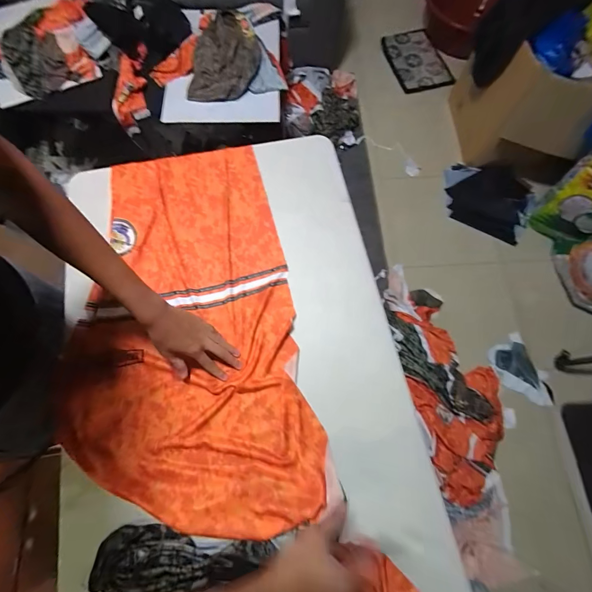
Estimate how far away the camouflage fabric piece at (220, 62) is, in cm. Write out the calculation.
Opposite edges: (224, 10), (224, 101)
Real size ≈ 33.9 cm
Size in pixels = 101 - 10 = 91 px
Focal length ≈ 300 px
Distance from the camera = focal length × real size / size in pixels = 300 × 33.9 / 91 = 111.8 cm
